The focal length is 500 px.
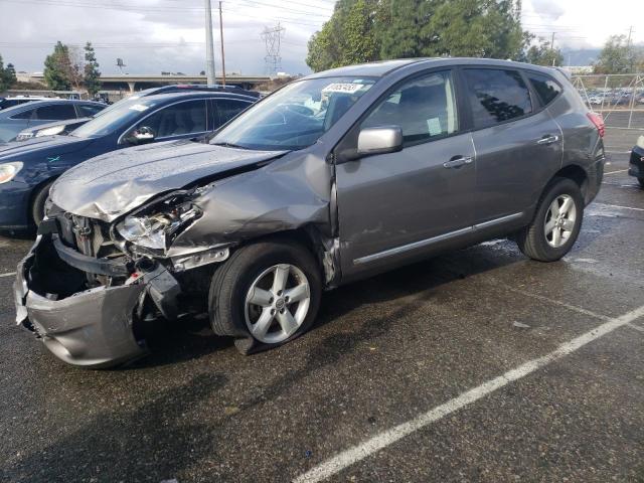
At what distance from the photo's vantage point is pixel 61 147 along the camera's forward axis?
5.72m

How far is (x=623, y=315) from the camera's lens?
12.3 ft

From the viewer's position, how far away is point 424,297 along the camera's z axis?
4.14 meters

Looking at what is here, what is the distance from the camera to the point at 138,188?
285 centimetres

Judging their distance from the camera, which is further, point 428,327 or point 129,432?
point 428,327

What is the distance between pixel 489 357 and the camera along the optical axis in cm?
314

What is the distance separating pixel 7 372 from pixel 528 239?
14.2ft

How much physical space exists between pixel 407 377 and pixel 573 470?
975mm

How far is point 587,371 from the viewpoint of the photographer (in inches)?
117

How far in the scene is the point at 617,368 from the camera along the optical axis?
9.87 feet

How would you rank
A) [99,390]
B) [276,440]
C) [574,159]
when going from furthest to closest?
1. [574,159]
2. [99,390]
3. [276,440]

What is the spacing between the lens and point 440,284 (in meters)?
4.43

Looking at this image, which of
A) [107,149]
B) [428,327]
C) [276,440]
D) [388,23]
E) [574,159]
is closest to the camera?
[276,440]

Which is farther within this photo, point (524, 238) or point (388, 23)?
point (388, 23)

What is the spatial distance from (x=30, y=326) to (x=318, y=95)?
8.37 ft

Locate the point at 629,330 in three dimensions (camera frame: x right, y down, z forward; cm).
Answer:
(216, 63, 350)

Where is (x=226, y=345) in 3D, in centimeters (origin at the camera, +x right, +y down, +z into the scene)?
(-64, 70, 334)

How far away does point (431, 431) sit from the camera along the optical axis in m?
2.45

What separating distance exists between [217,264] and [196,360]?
2.12 ft

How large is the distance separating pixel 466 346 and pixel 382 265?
799mm

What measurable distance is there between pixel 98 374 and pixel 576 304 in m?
3.52

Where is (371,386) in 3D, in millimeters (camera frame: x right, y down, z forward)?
(283, 825, 2824)
